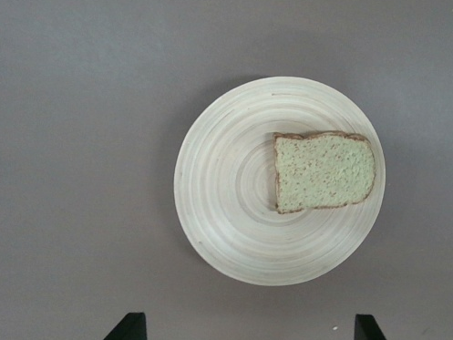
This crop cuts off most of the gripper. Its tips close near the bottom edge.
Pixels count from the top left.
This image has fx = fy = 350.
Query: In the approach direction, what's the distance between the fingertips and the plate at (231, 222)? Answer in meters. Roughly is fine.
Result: 0.36 m
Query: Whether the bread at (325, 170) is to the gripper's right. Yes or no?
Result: yes
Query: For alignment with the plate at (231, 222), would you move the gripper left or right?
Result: left
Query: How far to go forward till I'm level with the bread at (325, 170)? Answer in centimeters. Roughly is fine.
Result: 35 cm
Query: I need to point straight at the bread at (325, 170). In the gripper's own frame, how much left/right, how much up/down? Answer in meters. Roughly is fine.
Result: 0.09 m right, then 0.08 m up
